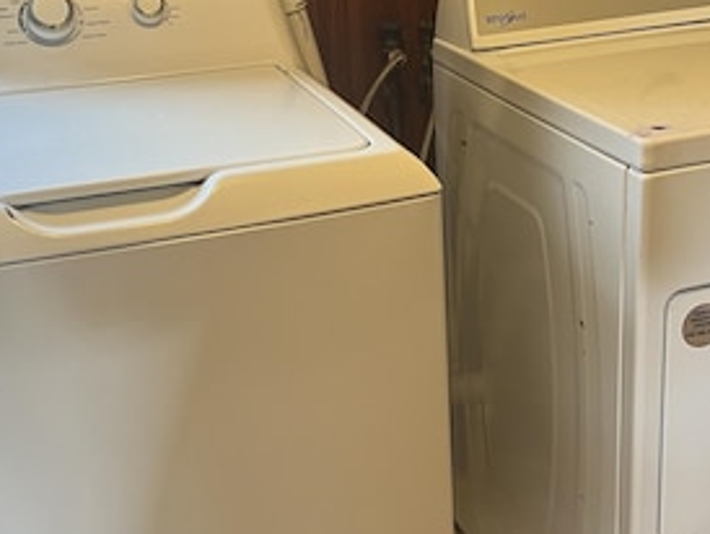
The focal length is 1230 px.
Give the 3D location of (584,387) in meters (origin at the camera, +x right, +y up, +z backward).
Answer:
(0.28, -0.15, -1.49)

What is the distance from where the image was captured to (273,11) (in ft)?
5.34

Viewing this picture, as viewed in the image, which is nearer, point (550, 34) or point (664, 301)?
point (664, 301)

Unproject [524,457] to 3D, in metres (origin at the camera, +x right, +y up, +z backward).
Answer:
(0.24, -0.27, -1.71)

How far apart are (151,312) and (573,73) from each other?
688mm

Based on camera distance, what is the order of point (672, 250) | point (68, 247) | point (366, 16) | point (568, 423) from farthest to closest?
point (366, 16) > point (568, 423) > point (672, 250) > point (68, 247)

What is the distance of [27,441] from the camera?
115 cm

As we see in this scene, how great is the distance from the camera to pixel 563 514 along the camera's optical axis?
1626 millimetres

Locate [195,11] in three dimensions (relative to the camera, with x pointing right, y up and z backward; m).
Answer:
(-0.20, 0.33, -1.60)

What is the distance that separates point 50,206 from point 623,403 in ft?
2.20

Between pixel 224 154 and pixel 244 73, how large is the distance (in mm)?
370

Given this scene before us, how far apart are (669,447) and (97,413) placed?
0.66 m

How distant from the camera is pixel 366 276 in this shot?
3.89ft

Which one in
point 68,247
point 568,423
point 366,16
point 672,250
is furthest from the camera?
point 366,16

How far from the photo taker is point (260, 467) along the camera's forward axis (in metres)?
1.22

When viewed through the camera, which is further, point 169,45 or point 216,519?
point 169,45

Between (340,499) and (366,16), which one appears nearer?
(340,499)

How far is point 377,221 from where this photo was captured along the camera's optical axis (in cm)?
117

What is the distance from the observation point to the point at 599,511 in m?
1.52

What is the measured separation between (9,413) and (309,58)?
763mm

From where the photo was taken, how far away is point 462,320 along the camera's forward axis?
183 cm

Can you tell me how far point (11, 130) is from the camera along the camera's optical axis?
53.3 inches

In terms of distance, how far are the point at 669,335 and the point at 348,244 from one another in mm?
415
